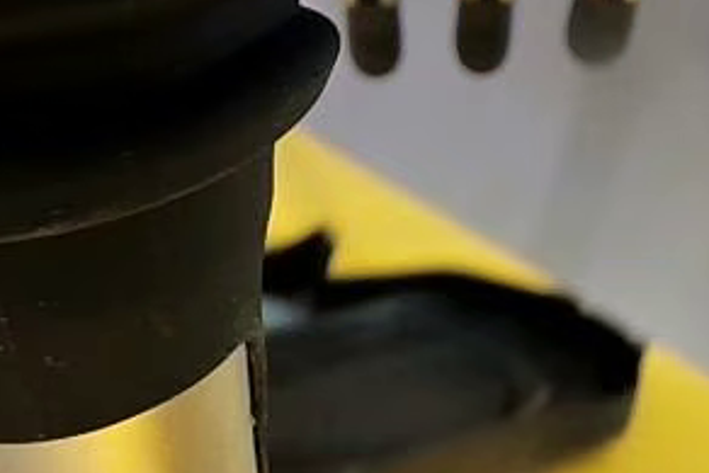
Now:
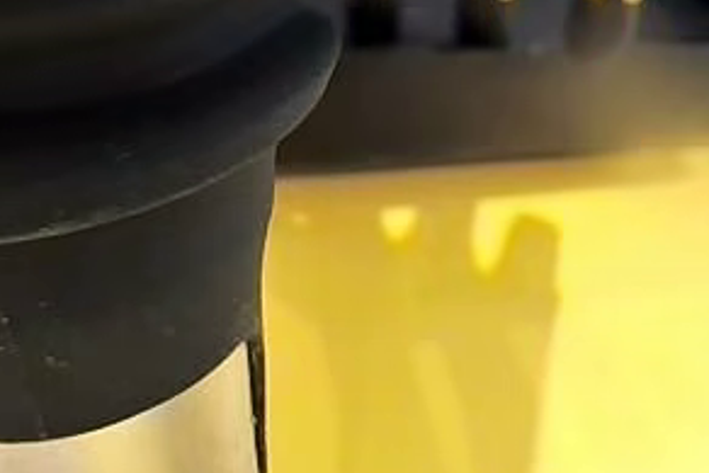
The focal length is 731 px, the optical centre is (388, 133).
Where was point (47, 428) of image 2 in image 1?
on the gripper
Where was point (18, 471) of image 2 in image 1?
on the gripper
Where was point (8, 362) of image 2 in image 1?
on the gripper
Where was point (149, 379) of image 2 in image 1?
on the gripper
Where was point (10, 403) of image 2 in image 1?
on the gripper
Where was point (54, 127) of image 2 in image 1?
on the gripper
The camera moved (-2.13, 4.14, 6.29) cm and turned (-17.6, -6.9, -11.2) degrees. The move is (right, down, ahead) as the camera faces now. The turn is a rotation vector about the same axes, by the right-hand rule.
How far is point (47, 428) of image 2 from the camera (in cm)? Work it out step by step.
In image 1: it moves with the camera, so can't triangulate
Depth by eye ≈ 6.8 cm
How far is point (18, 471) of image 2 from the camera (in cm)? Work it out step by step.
In image 1: it moves with the camera, so can't triangulate
Depth by eye ≈ 7.0 cm
